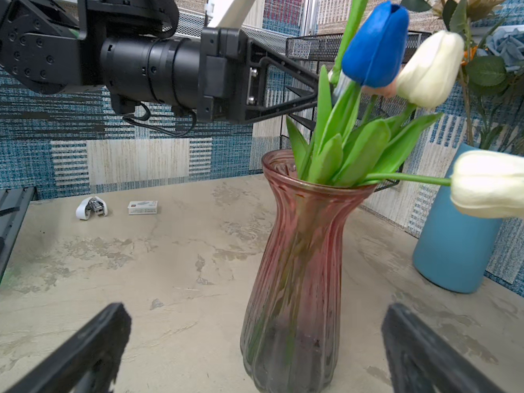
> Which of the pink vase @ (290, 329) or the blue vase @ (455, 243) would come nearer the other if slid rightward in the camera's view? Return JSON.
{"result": "the pink vase"}
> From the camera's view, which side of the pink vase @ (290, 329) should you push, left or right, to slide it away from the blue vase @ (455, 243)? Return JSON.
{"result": "right"}
